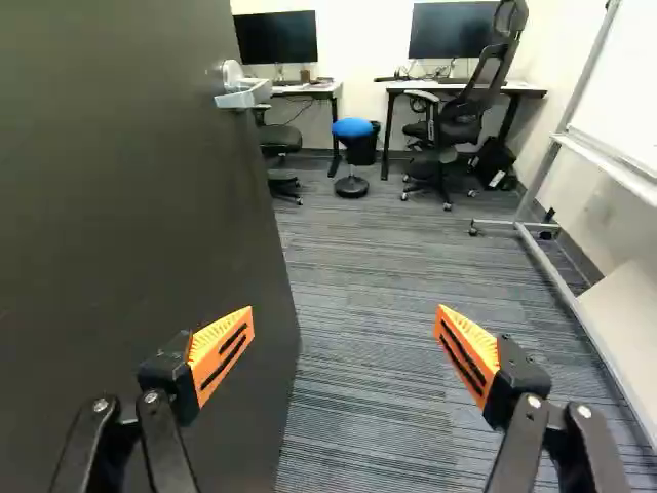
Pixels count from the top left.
Query: Camera-to-point <435, 82> range?
A. 1.14 metres B. 2.07 metres
Result: B
Query: Is point <180, 154> set back farther from the camera than point <220, 17>?
A. Yes B. No
Result: B
Query: dist point <435, 82> to point <347, 307>?
A. 1.37 metres B. 0.59 metres C. 0.90 metres D. 2.08 metres
Result: D
Query: What is the depth value of point <303, 55>?
A. 1.10 metres B. 2.21 metres
Result: B
Query: In terms of distance to the camera, which is greater: point <446, 196> or point <347, 307>?
A. point <347, 307> B. point <446, 196>
Result: B
